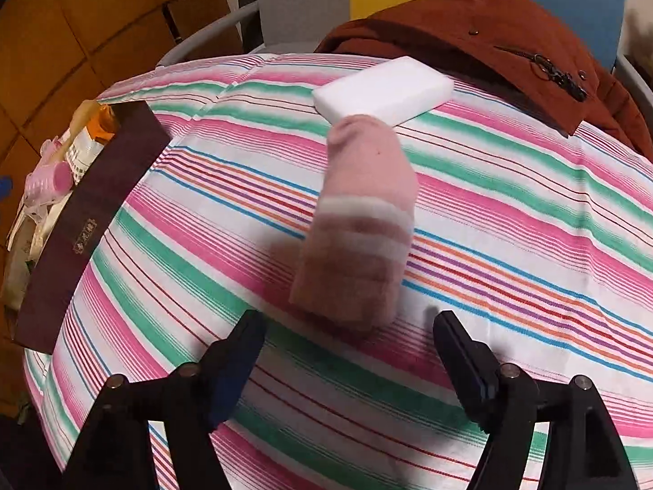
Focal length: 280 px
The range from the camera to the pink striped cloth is 11.3 cm.
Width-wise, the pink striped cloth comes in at 4.3 cm.
